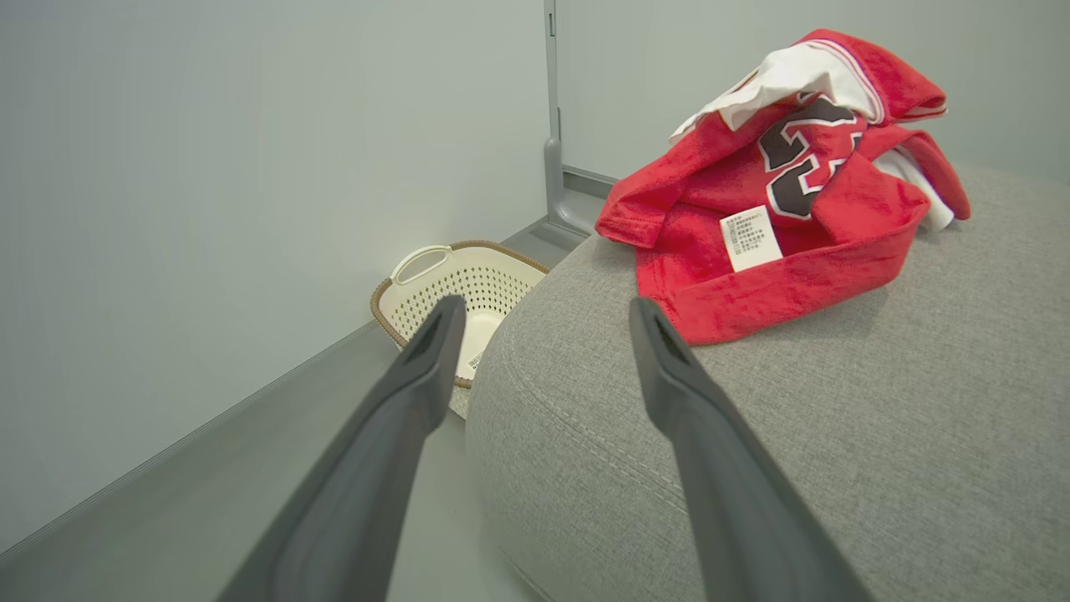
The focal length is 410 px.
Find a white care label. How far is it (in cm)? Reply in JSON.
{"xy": [752, 245], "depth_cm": 22.6}
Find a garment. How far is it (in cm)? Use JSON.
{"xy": [778, 149], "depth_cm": 24.4}
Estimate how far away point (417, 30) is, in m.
0.535
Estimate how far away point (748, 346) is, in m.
0.227
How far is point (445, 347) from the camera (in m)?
0.086
